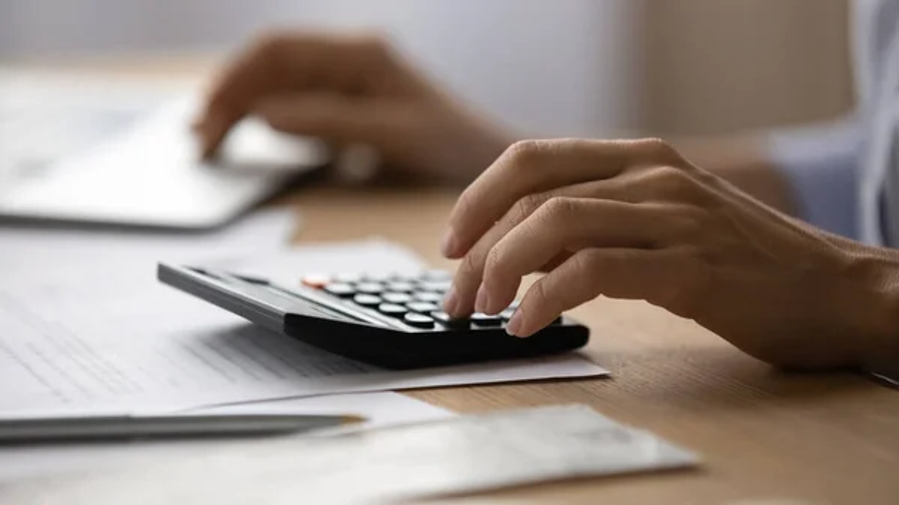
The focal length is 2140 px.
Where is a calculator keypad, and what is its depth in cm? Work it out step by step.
Position in the image: (405, 297)
Edges: (303, 279), (561, 321)
Size in the image = sqrt((561 - 303)**2 + (321 - 279)**2) = 261 px
True size ~ 9.7 cm
Distance = focal length * true size / size in the image = 2140 * 9.7 / 261 = 79.5 cm
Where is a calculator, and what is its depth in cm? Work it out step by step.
Position in the image: (373, 315)
Edges: (161, 279), (583, 345)
Size in the image = sqrt((583 - 161)**2 + (345 - 279)**2) = 427 px
True size ~ 15.3 cm
Distance = focal length * true size / size in the image = 2140 * 15.3 / 427 = 76.7 cm
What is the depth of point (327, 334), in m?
0.748
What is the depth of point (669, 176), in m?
0.769
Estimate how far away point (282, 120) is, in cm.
111.6
